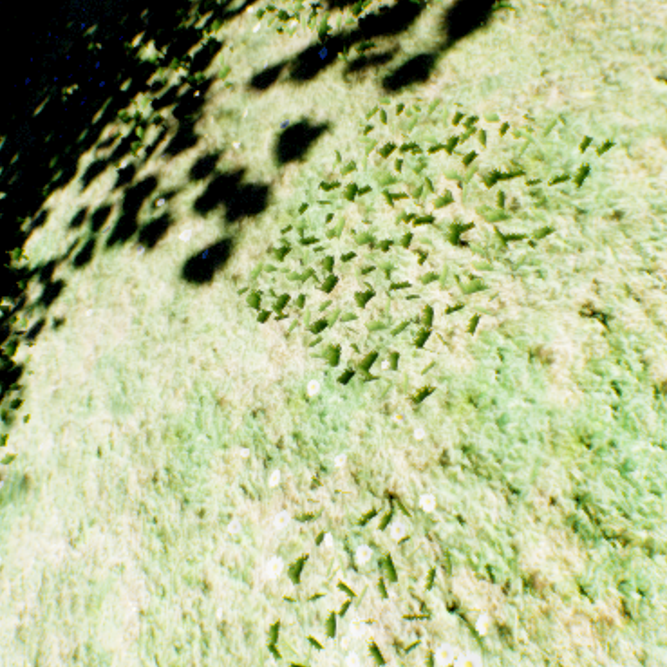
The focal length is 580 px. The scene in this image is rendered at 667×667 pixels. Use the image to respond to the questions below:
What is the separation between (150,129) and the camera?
504 cm

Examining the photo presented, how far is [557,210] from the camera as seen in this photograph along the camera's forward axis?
8.41ft

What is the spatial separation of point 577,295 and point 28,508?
12.4 ft

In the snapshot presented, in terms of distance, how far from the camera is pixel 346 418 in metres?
2.78

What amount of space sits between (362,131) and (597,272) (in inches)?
69.6

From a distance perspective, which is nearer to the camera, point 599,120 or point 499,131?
point 599,120

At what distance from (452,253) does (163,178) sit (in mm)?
2783

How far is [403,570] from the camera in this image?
2.38 meters

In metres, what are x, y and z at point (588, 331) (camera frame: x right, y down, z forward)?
(0.99, -0.01, 2.27)

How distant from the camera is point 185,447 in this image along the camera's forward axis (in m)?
3.31

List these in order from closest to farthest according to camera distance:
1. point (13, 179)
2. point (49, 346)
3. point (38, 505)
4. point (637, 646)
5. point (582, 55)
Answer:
point (637, 646), point (582, 55), point (38, 505), point (49, 346), point (13, 179)

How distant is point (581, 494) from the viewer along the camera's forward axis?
80.7 inches

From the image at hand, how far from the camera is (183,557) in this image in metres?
3.01

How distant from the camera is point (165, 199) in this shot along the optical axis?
4.43m

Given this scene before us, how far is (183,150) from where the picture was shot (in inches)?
179

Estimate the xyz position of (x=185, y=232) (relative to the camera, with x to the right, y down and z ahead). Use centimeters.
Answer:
(-105, -72, 403)

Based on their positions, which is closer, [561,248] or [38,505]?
[561,248]

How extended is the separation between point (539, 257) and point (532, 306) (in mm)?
240

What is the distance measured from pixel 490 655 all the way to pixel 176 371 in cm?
232

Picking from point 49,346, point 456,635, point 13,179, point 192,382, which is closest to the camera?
point 456,635

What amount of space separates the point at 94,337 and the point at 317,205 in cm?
206

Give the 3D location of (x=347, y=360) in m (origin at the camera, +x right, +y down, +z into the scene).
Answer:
(0.07, 0.13, 2.91)

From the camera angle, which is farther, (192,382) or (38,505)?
(38,505)
